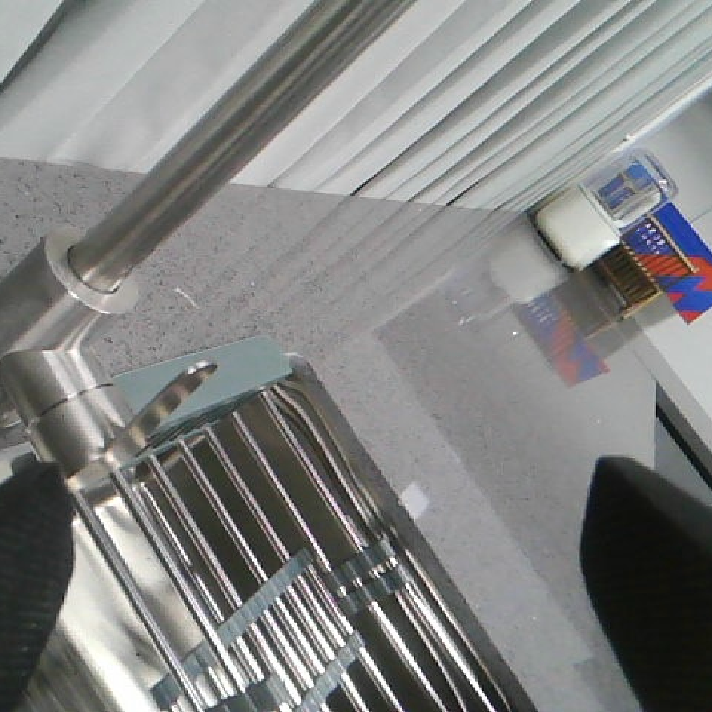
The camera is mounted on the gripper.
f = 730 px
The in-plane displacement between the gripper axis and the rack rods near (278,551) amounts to 28 millimetres to the left and 235 millimetres down.
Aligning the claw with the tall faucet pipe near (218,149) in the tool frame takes 37 millimetres to the left and 34 millimetres up.
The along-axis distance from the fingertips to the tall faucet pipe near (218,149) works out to 165 millimetres.
